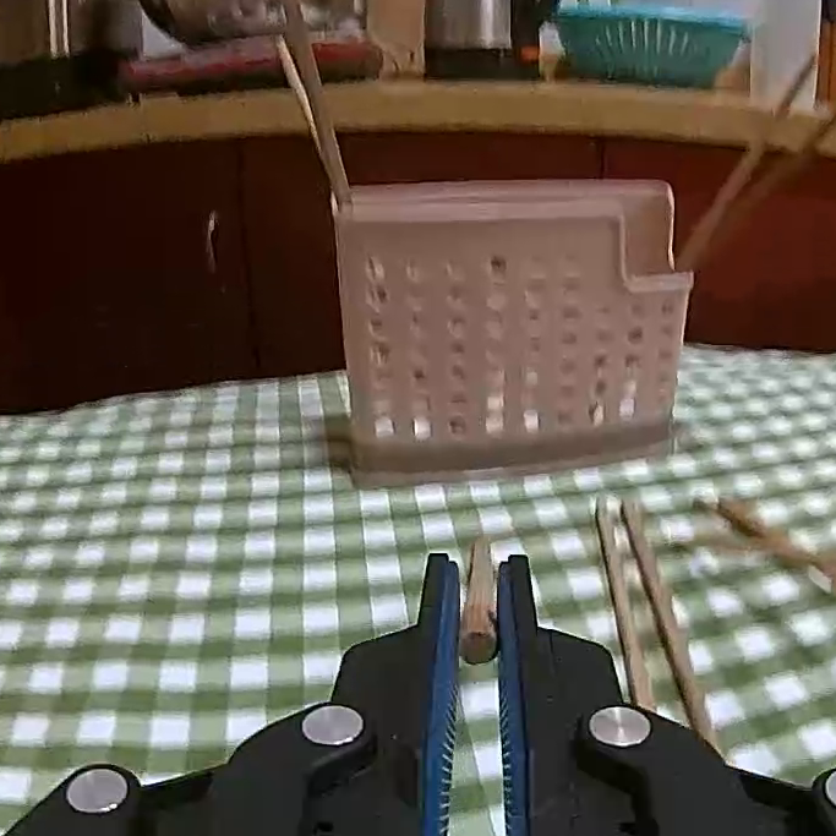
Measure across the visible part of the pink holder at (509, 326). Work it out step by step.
True size ≈ 17.8 cm
Edges: (343, 336), (685, 314)
Size in pixels = sqrt((685 - 343)^2 + (336 - 314)^2) = 343 px
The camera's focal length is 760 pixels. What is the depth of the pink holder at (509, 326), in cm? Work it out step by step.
Depth = focal length * true size / size in pixels = 760 * 17.8 / 343 = 39.4 cm
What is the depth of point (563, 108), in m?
0.661
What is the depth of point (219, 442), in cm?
43.4
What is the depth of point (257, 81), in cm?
79.5
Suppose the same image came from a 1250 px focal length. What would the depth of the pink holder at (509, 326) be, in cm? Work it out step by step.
Depth = focal length * true size / size in pixels = 1250 * 17.8 / 343 = 64.9 cm
